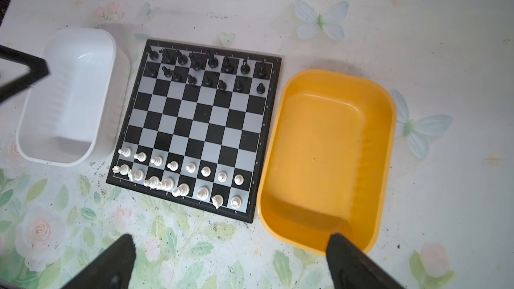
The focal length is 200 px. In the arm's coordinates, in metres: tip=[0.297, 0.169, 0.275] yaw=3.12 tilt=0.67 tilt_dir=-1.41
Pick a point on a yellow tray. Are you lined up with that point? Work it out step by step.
Yellow tray: pixel (322, 192)
Spot straight below the gripper: (250, 192)
Offset right in the picture ≈ 0.120 m
Offset up in the picture ≈ 0.000 m
Picture right, in the arm's axes = (cos(yaw), sin(yaw)) = (cos(3.12), sin(3.12)) = (-1.000, 0.022)
Picture up, in the arm's axes = (-sin(yaw), cos(yaw)) = (-0.022, -1.000)
Move = offset right × picture right + offset up × picture up = 0.120 × (-1.000, 0.022) + 0.000 × (-0.022, -1.000) = (-0.120, 0.003) m
Target = tip + move = (0.297, 0.169) + (-0.120, 0.003) = (0.177, 0.172) m
Length of the move = √((-0.120)² + 0.003²) = 0.120 m
Lined up (within 0.02 m)? 0.120 ≥ 0.02, so no
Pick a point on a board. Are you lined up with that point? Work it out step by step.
Board: pixel (200, 124)
Spot straight below the gripper: (250, 192)
Offset right in the picture ≈ -0.091 m
Offset up in the picture ≈ 0.113 m
Picture right, in the arm's axes = (cos(yaw), sin(yaw)) = (cos(3.12), sin(3.12)) = (-1.000, 0.022)
Picture up, in the arm's axes = (-sin(yaw), cos(yaw)) = (-0.022, -1.000)
Move = offset right × picture right + offset up × picture up = -0.091 × (-1.000, 0.022) + 0.113 × (-0.022, -1.000) = (0.089, -0.115) m
Target = tip + move = (0.297, 0.169) + (0.089, -0.115) = (0.386, 0.054) m
Length of the move = √(0.089² + (-0.115)²) = 0.145 m
Lined up (within 0.02 m)? 0.145 ≥ 0.02, so no
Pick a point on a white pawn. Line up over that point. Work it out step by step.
White pawn: pixel (125, 151)
Spot straight below the gripper: (250, 192)
Offset right in the picture ≈ -0.235 m
Offset up in the picture ≈ 0.069 m
Picture right, in the arm's axes = (cos(yaw), sin(yaw)) = (cos(3.12), sin(3.12)) = (-1.000, 0.022)
Picture up, in the arm's axes = (-sin(yaw), cos(yaw)) = (-0.022, -1.000)
Move = offset right × picture right + offset up × picture up = -0.235 × (-1.000, 0.022) + 0.069 × (-0.022, -1.000) = (0.233, -0.074) m
Target = tip + move = (0.297, 0.169) + (0.233, -0.074) = (0.530, 0.095) m
Length of the move = √(0.233² + (-0.074)²) = 0.244 m
Lined up to begin with (within 0.02 m)? 0.244 ≥ 0.02, so no
